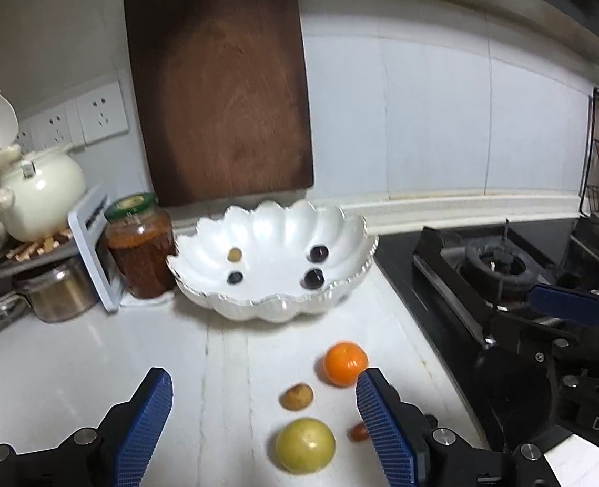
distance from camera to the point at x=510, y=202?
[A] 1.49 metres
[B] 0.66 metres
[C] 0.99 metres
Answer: B
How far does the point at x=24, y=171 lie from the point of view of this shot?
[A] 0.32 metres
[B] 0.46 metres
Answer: A
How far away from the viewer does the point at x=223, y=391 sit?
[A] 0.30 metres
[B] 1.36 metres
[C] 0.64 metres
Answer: A
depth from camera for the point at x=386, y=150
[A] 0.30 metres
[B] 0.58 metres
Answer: B
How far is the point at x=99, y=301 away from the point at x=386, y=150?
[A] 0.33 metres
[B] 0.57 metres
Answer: B
